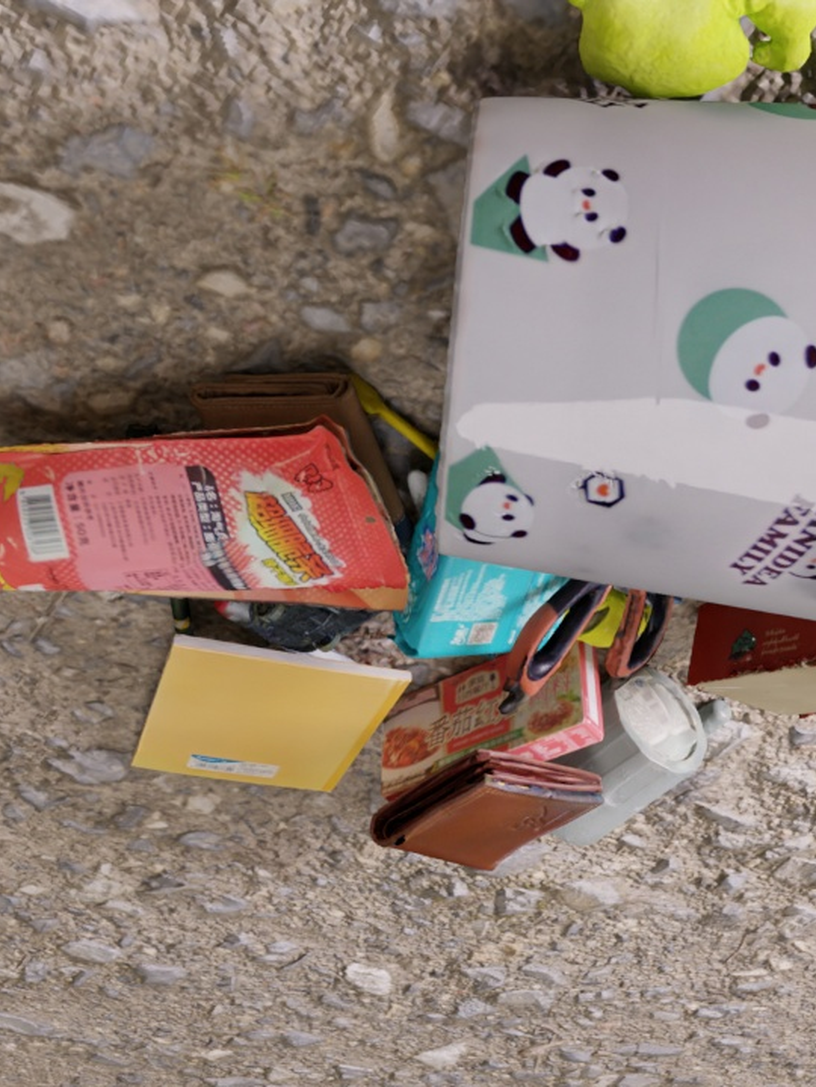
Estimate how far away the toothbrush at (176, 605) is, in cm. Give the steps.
Edge pixels: (142, 423), (177, 633)
Physical size parallel to the image plane ≈ 12.1 cm
Size in pixels = √((177 - 142)² + (633 - 423)²) = 213 px
Focal length ≈ 1390 px
Distance = focal length · physical size / size in pixels = 1390 · 12.1 / 213 = 79.0 cm
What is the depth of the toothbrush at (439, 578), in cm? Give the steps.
Edge pixels: (433, 477), (433, 658)
Physical size parallel to the image plane ≈ 10.5 cm
Size in pixels = 658 - 477 = 181 px
Distance = focal length · physical size / size in pixels = 1390 · 10.5 / 181 = 80.6 cm
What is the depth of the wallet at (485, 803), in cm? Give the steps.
Edge pixels: (370, 834), (601, 787)
Physical size parallel to the image plane ≈ 14.8 cm
Size in pixels = √((601 - 370)² + (834 - 787)²) = 236 px
Distance = focal length · physical size / size in pixels = 1390 · 14.8 / 236 = 87.2 cm
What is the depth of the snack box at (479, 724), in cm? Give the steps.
Edge pixels: (380, 744), (601, 690)
Physical size parallel to the image plane ≈ 14.4 cm
Size in pixels = √((601 - 380)² + (744 - 690)²) = 228 px
Distance = focal length · physical size / size in pixels = 1390 · 14.4 / 228 = 87.8 cm
